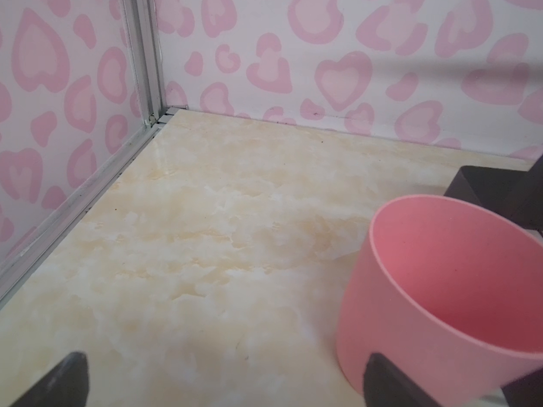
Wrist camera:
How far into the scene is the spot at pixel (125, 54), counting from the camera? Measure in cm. The camera is 40.2 centimeters from the spot at pixel (125, 54).
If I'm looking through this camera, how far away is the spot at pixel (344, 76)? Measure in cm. Estimated at 42.6 centimeters.
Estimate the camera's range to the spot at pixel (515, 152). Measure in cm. It's 45.7 centimeters away.
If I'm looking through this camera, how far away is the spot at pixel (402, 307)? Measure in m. Looks like 0.128 meters.
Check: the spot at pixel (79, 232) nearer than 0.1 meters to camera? No.
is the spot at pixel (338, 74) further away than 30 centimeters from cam Yes.
